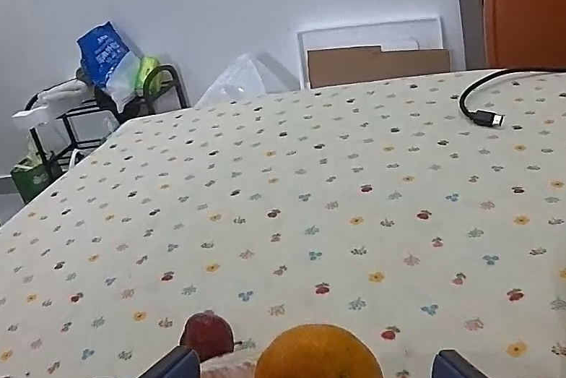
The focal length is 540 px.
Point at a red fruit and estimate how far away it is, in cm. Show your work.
Location: (209, 336)
Edge pixels: (186, 320), (229, 352)
Span in pixels = √((229 - 186)² + (352 - 320)²) = 54 px
Actual span ≈ 2.3 cm
Depth = focal length · actual span / span in pixels = 540 · 2.3 / 54 = 23.0 cm
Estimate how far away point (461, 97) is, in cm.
40.5
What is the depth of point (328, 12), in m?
1.633
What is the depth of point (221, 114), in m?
0.504
